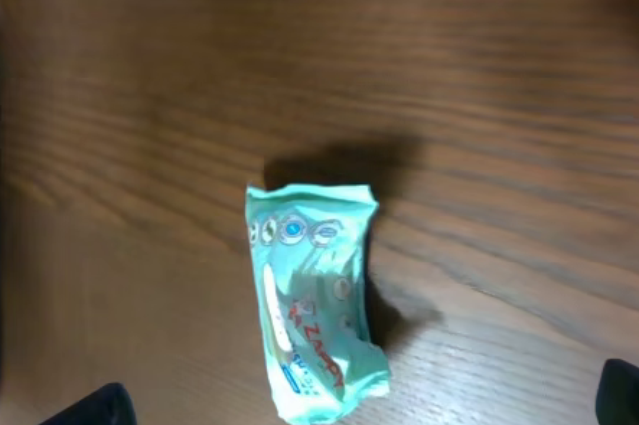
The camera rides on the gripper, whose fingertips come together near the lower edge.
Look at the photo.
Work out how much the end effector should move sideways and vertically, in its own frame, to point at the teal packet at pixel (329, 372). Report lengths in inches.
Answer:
Left by 0.4 inches, down by 2.4 inches
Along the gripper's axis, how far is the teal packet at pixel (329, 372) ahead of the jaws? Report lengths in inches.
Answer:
3.4 inches
